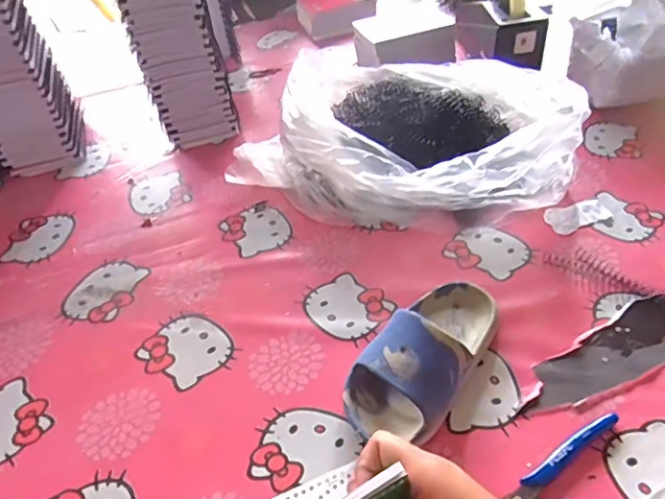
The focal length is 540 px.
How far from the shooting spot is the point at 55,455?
45.2 cm

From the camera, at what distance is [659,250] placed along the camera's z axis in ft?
1.763

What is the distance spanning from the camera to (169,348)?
516 mm

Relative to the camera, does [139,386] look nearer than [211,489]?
No

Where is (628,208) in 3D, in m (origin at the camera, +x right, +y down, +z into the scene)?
(0.336, -0.046, 0.591)

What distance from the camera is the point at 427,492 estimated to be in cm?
30.8

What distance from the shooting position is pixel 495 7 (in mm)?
786

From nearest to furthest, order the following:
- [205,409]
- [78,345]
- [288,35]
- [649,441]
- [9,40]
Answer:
[649,441], [205,409], [78,345], [9,40], [288,35]

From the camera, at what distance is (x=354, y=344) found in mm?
495

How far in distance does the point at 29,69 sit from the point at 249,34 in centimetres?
44.0

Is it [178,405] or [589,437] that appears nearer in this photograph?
[589,437]

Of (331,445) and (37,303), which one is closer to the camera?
(331,445)

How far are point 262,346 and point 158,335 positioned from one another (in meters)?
0.106

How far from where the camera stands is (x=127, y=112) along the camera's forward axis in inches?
34.13

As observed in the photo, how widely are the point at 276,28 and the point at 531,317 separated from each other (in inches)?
30.05

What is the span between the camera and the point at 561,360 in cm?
46.4

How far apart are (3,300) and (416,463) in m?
0.488

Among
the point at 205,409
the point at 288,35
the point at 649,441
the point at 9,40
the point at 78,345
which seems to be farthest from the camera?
the point at 288,35

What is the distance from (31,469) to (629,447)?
47.4 cm

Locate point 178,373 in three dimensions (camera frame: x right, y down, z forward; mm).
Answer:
(-140, 113, 495)

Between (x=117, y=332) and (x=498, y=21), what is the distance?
2.146ft

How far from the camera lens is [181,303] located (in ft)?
1.821

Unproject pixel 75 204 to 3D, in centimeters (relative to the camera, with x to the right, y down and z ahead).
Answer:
(-32.4, -5.6, 69.3)
